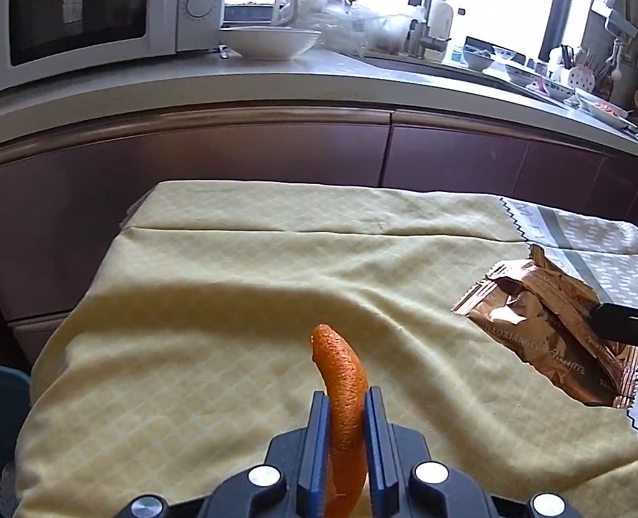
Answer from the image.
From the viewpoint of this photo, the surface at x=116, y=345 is 19.5 cm away.
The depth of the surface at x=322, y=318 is 22.2 cm.
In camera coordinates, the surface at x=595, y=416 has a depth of 18.5 cm.
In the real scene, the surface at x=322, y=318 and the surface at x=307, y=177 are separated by 40.6 cm, point to point.
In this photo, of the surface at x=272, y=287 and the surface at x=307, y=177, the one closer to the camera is the surface at x=272, y=287.
